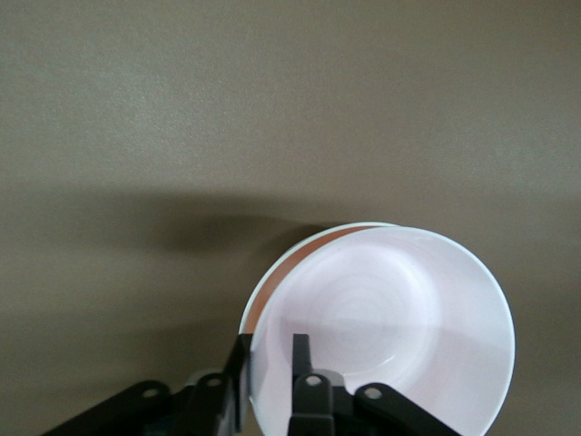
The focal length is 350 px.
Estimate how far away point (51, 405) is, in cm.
17.9
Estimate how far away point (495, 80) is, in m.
0.215
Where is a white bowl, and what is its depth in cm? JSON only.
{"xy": [400, 309], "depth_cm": 20.0}
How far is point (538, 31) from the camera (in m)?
0.217
